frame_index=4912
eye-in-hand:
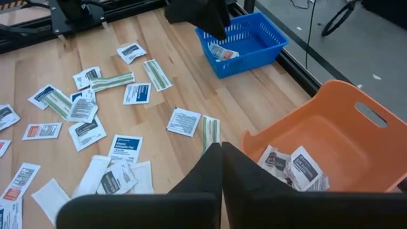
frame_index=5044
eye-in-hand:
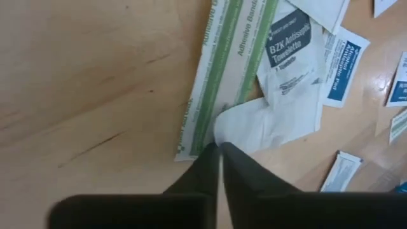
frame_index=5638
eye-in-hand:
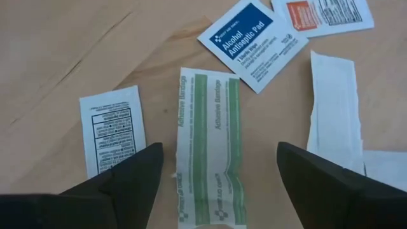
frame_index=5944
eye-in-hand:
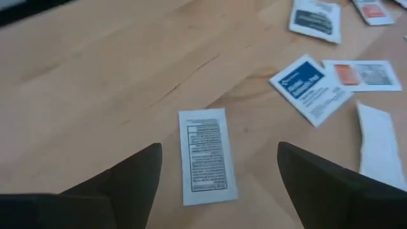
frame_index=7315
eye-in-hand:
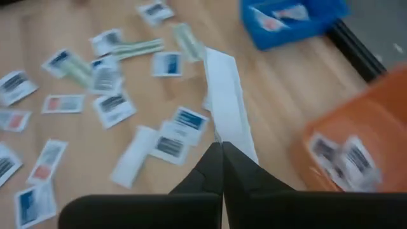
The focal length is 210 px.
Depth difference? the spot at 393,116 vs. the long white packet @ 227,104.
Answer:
Around 0.188 metres deeper.
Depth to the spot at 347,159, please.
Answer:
Approximately 0.272 metres.
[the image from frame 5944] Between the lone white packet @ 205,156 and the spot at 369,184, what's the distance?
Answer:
Just about 0.085 metres.
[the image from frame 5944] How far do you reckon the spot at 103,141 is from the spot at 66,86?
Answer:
Around 0.052 metres.
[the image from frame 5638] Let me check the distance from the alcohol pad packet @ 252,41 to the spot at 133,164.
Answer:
Best guess: 0.099 metres.
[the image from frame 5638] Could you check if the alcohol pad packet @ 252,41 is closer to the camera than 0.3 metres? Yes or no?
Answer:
Yes
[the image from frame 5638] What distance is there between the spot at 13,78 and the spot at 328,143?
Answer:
Close to 0.181 metres.
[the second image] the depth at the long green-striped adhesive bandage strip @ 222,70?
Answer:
The depth is 0.095 metres.
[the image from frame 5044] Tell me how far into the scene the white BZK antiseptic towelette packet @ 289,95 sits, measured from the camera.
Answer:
Roughly 0.122 metres from the viewpoint.
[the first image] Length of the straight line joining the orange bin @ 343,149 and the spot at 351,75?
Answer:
Close to 1.504 metres.
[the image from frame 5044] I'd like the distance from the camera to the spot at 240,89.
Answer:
The spot at 240,89 sits about 0.104 metres away.
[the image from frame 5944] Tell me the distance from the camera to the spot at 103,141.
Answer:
0.129 metres, roughly.
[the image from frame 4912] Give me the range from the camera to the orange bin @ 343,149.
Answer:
Its depth is about 0.324 metres.
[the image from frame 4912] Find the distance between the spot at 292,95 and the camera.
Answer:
About 0.391 metres.
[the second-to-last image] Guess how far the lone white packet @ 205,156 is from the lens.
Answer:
0.132 metres or so.
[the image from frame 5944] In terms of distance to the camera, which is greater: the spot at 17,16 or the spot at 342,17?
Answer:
The spot at 342,17 is more distant.
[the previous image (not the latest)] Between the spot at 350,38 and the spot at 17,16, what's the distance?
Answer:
Looks like 0.290 metres.
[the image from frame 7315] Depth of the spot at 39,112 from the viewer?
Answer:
I'd say 0.323 metres.
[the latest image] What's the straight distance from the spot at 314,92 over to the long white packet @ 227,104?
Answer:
About 0.277 metres.
